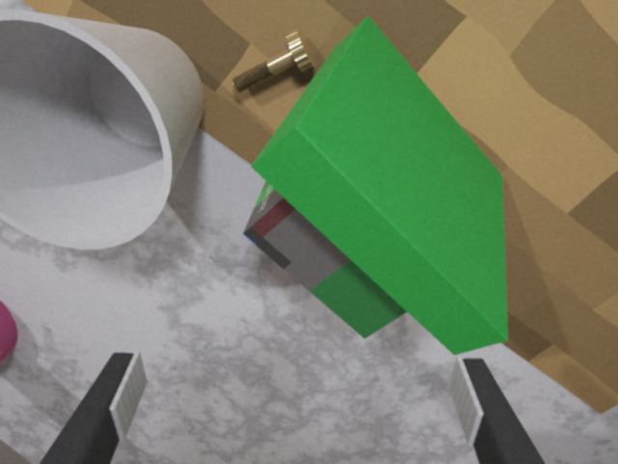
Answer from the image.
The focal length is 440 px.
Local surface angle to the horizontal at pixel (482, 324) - 16°
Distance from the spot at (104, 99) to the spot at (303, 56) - 11.1 centimetres
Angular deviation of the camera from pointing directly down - 31°
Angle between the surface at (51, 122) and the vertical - 9°
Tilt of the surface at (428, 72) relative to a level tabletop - 0°
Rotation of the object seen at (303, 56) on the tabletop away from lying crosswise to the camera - 26°
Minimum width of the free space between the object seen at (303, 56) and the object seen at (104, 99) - 1.7 centimetres
